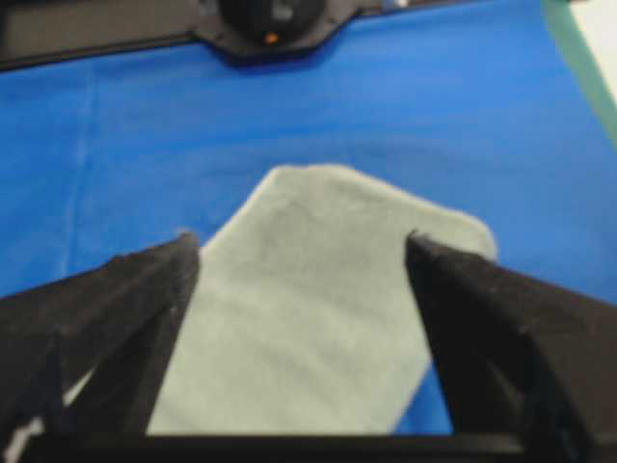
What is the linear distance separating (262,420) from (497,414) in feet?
0.872

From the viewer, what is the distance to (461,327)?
4.89 inches

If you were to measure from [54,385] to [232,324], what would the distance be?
317mm

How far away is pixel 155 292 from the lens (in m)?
0.132

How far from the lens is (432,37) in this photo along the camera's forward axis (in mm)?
566

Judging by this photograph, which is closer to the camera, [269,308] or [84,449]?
[84,449]

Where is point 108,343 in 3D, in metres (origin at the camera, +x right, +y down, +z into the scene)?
(-0.033, 0.021, 0.108)

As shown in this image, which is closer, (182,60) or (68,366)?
(68,366)

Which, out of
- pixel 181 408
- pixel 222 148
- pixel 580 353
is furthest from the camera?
pixel 222 148

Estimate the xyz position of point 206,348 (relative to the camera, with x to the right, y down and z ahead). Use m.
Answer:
(-0.059, 0.078, 0.397)

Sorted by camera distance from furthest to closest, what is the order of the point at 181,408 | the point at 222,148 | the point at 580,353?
the point at 222,148 → the point at 181,408 → the point at 580,353

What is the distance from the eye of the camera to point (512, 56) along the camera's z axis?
544 millimetres

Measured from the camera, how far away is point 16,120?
0.563 m

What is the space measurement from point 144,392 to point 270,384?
0.259 meters

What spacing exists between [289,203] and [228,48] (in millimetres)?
198

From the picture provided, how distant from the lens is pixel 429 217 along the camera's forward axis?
42.6 cm

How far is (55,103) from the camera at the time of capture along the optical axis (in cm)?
56.7

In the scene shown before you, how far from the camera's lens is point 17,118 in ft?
1.849

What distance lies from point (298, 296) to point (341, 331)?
38mm

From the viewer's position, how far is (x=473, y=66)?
54.2cm

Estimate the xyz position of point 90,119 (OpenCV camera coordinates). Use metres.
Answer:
(-0.188, -0.098, 0.556)

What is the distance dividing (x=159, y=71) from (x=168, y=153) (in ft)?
0.340

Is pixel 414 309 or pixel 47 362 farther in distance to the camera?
pixel 414 309
